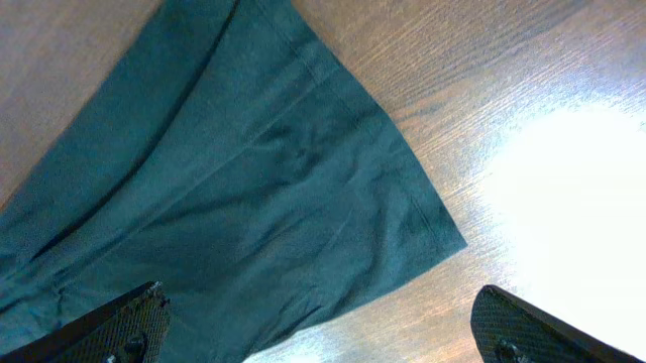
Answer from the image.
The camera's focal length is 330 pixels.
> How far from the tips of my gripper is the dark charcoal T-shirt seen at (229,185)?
25.8 centimetres.
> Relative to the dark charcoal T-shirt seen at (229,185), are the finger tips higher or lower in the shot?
Lower.
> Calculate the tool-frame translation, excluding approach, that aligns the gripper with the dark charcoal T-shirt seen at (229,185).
9.4 centimetres to the left and 7.2 centimetres down.
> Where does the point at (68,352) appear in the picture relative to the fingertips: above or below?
Below.
